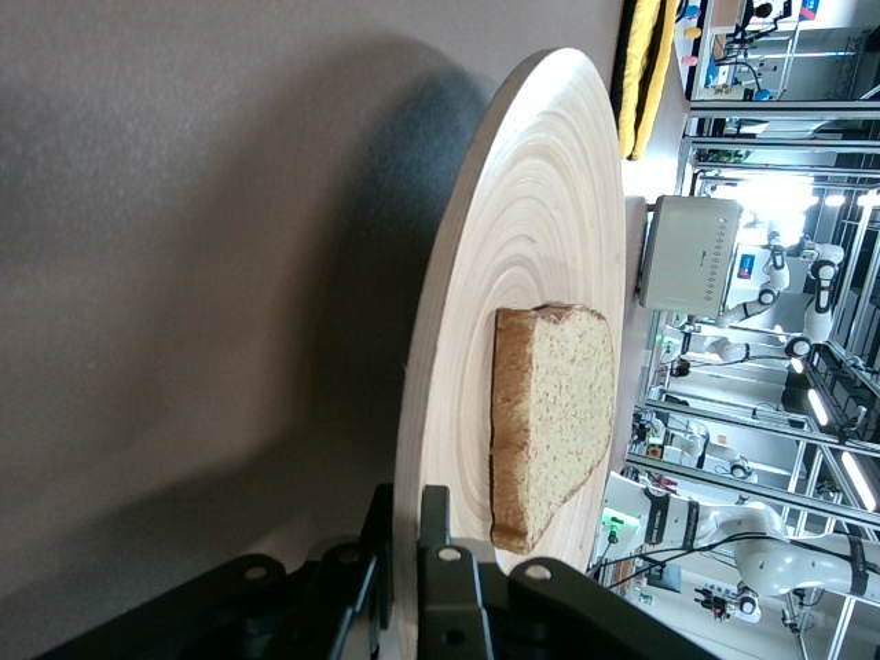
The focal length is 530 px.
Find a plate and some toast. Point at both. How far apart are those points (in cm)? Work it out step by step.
Plate: at (538, 234), depth ≈ 26.5 cm
Toast: at (553, 411), depth ≈ 26.4 cm
Gap in the image plane ≈ 8.8 cm
Depth gap = 26.5 - 26.4 = 0.1 cm
Straight-line distance = √(gap in the image plane² + depth gap²) = √(8.8² + 0.1²) = 8.8 cm
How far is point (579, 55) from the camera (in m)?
0.214
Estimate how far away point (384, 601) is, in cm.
13.1
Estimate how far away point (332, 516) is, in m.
0.198
